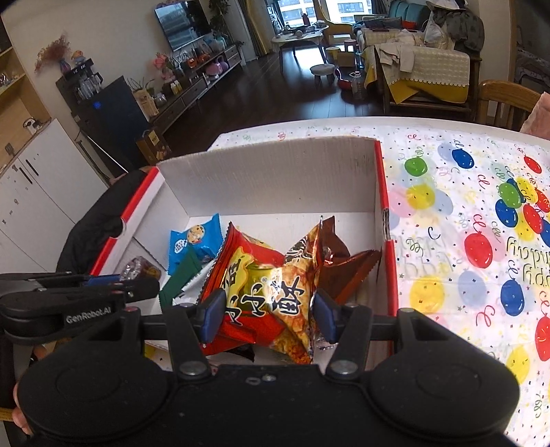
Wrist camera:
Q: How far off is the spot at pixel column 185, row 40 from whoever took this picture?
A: Around 2.63 meters.
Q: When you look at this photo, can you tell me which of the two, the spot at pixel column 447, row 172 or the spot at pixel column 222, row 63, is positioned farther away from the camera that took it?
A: The spot at pixel column 222, row 63.
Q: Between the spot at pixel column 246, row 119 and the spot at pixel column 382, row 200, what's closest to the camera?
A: The spot at pixel column 382, row 200.
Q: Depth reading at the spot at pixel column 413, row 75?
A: Around 1.32 meters.
